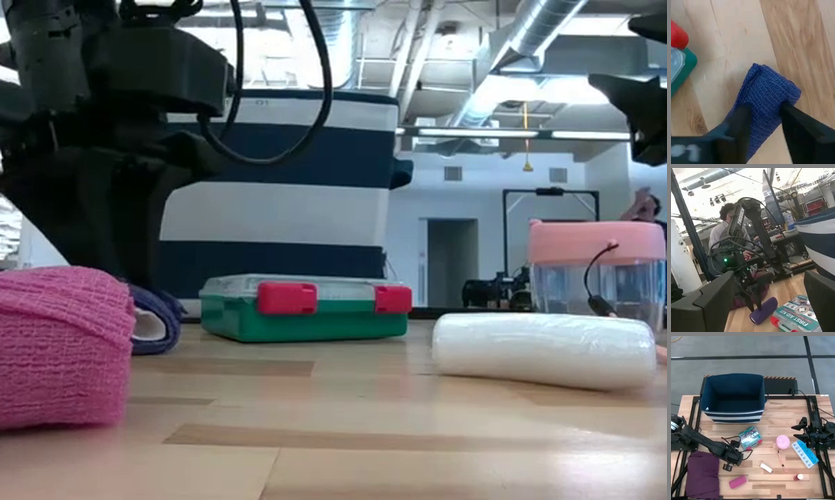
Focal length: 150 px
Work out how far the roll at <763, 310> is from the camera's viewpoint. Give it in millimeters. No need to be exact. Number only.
474
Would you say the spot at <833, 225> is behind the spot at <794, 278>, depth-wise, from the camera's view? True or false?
false
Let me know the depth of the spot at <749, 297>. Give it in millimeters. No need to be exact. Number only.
483
